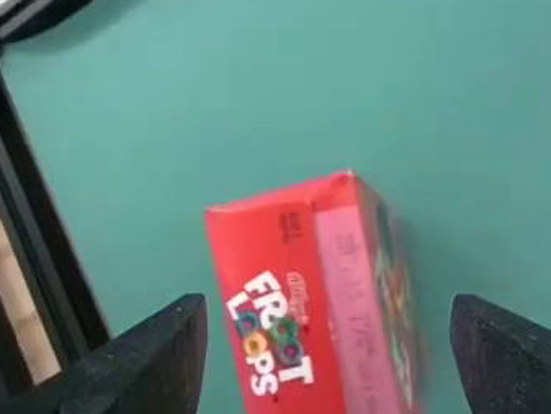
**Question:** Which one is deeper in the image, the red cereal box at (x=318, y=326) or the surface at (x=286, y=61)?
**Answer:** surface at (x=286, y=61)

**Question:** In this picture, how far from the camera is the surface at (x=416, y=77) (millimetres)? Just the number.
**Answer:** 254

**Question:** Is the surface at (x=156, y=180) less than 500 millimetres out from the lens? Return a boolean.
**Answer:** true

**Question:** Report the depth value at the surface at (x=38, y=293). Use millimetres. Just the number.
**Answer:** 276

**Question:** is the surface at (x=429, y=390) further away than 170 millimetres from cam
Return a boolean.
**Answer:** true

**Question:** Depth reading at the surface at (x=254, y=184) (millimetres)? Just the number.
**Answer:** 267

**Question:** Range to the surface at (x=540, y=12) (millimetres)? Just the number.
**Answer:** 243

